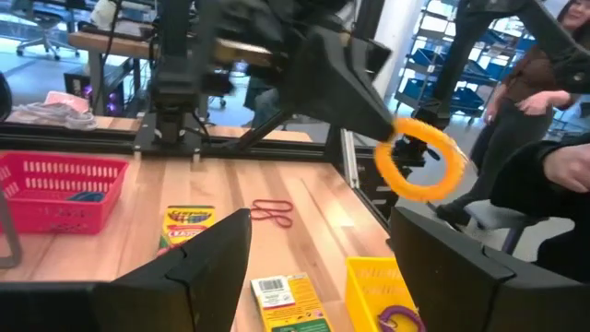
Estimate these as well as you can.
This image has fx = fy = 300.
[request] Give me the depth of the spot at (x=183, y=265). (in m)
[reply] approx. 0.064 m
[request] Compute the depth of the spot at (x=168, y=190) in camera coordinates. (in m)
[reply] approx. 0.494 m
[request] Who's farther from the camera here, the spot at (x=436, y=15) or the spot at (x=227, y=150)?
[reply] the spot at (x=436, y=15)
